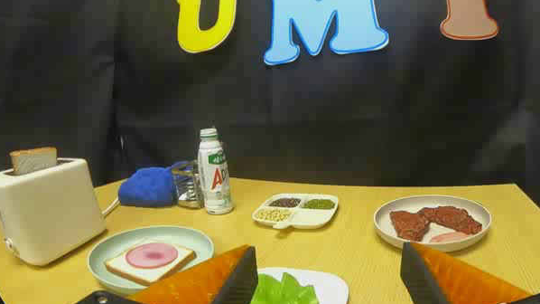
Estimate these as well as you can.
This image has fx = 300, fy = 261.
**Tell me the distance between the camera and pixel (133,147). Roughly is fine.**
1227 mm

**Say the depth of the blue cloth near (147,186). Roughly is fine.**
673 mm

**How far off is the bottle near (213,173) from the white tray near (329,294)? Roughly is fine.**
383 mm

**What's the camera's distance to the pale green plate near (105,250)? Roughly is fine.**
390 mm

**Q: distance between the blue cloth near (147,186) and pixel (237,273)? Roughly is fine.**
622 mm

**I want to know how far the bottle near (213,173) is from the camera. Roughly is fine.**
617 mm

